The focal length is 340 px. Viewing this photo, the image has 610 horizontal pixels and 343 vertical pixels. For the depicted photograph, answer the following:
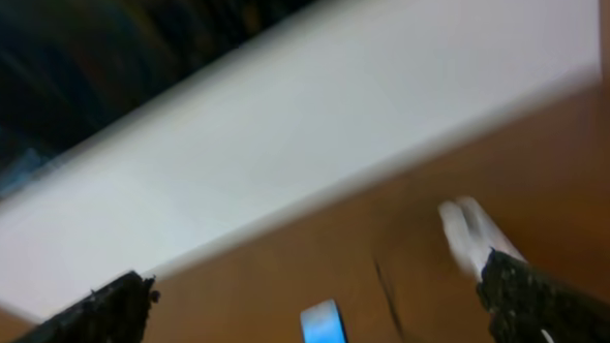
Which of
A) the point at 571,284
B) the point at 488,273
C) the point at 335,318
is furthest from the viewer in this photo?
the point at 335,318

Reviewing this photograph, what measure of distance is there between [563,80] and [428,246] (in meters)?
0.447

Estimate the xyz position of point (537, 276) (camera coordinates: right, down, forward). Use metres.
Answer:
(0.053, 0.024, 0.077)

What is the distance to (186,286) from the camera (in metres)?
0.844

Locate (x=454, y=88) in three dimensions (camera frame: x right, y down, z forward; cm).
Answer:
(30.0, -16.7, 67.1)

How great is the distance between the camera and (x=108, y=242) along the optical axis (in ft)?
2.713

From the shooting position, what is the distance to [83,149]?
851 millimetres

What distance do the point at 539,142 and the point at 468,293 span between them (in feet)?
1.173

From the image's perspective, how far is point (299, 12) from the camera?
2.355ft

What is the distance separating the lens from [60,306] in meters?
0.957

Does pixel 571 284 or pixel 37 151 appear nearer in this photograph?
pixel 571 284

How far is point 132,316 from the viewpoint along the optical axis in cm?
8.8

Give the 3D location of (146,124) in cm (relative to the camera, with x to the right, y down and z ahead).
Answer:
(-31.5, -9.3, 65.9)

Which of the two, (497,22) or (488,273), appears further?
(497,22)

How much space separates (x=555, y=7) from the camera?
598 millimetres

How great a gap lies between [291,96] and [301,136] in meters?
0.091

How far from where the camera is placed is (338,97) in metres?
0.660

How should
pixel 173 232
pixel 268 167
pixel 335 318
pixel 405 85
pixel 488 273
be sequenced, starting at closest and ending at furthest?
pixel 488 273
pixel 335 318
pixel 405 85
pixel 268 167
pixel 173 232

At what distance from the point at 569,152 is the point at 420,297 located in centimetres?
39.2

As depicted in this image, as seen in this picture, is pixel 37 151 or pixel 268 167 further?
pixel 37 151

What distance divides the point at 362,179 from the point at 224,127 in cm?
33.0

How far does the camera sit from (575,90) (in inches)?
27.44

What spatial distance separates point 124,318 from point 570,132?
807 millimetres
